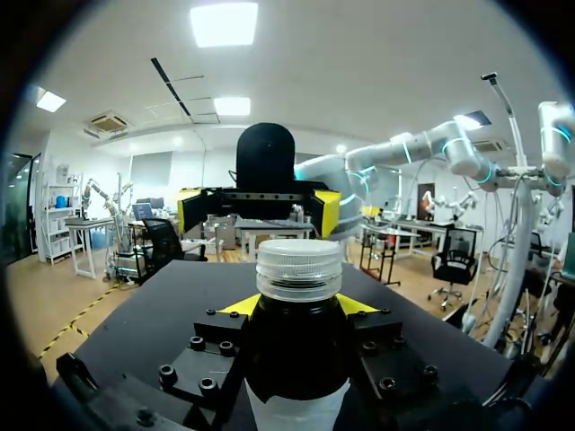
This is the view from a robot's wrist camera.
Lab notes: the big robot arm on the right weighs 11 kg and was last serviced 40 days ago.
In this image, is the point at (299,268) over 0.049 meters away from the camera?
yes

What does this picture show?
A wide-angle view from a gripper shows a dark bottle with a clear lid in front of a black tabletop, with robot arms, chairs and desks in a bright lab behind it.

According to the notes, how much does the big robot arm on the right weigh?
The big robot arm on the right weighs 11 kg.

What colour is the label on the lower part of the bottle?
White

